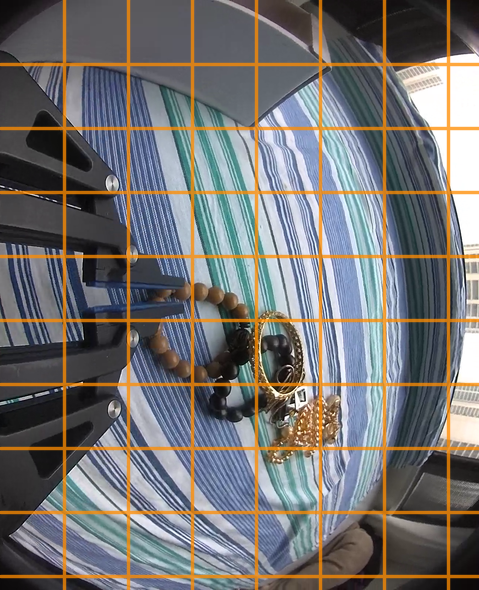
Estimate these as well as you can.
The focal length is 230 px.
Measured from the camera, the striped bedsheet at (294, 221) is 19.3 cm away.
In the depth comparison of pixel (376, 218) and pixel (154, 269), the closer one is pixel (154, 269).
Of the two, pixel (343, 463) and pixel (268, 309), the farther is pixel (343, 463).
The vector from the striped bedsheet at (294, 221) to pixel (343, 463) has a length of 35.5 cm.
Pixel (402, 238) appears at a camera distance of 34.8 cm.
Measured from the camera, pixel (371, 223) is 27.8 cm away.
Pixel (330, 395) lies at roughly 22.3 cm from the camera.
